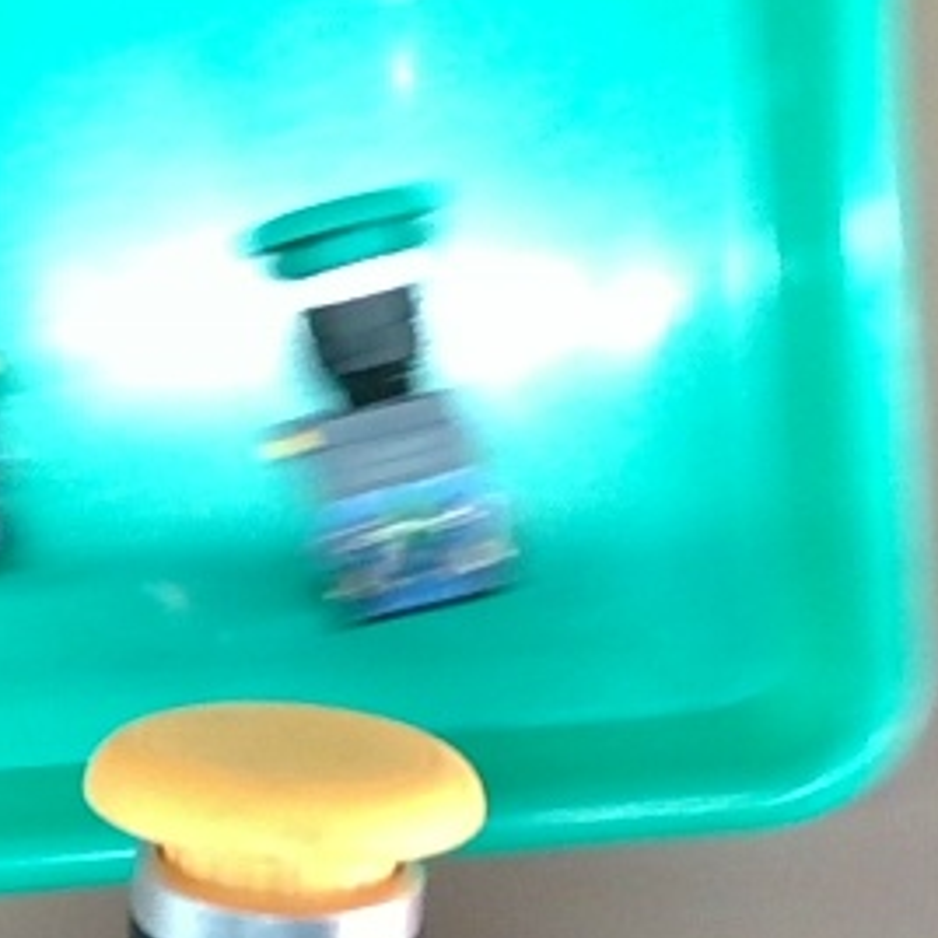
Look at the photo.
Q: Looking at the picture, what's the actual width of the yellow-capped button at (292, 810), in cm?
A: 4.1 centimetres wide.
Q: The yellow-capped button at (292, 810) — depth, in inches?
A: 5.3 inches, roughly.
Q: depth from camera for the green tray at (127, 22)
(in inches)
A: About 10.7 inches from the camera.
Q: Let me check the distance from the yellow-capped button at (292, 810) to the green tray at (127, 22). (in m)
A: Roughly 0.199 metres in a straight line.
